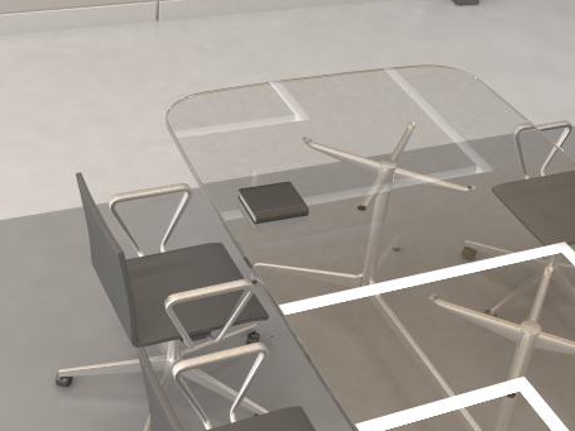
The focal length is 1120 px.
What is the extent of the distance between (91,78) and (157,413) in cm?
301

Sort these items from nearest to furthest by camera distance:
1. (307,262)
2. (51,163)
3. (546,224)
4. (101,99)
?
1. (307,262)
2. (546,224)
3. (51,163)
4. (101,99)

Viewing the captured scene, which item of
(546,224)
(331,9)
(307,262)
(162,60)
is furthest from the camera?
(331,9)

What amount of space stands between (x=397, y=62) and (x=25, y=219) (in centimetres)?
236

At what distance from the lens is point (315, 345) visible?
3.10 metres

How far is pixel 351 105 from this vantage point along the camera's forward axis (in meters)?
4.20

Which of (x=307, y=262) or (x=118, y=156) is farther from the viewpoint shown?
(x=118, y=156)

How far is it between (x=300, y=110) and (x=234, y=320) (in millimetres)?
977

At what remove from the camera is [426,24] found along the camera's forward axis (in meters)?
6.52

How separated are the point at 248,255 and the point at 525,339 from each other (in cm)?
86

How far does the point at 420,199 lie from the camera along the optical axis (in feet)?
12.3

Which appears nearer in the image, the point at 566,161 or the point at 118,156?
the point at 566,161

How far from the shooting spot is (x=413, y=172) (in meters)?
3.87

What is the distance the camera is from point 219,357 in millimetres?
3142

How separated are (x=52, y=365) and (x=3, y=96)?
1.86 meters

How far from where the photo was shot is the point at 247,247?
343 cm

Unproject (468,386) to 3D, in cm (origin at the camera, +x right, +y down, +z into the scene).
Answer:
(49, 46, 302)

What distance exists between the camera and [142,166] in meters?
5.04

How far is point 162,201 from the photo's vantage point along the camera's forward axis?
4.82 meters

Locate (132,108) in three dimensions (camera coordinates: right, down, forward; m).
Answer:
(-0.74, -0.51, 5.43)

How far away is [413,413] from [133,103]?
9.71ft

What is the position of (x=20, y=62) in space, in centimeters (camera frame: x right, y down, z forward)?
(-131, -75, 567)
